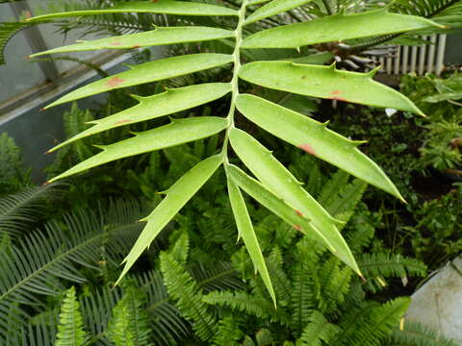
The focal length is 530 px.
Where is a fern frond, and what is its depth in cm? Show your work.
Location: (188, 297)
Edge pixels: (162, 253), (212, 337)
Apparent span = √((212 - 162)² + (337 - 253)²) = 98 px
Physical span ≈ 20.0 cm
Distance = focal length × physical span / apparent span = 530 × 20.0 / 98 = 108.2 cm
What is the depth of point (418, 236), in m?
1.370
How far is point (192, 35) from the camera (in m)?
0.674
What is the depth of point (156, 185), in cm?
142.4
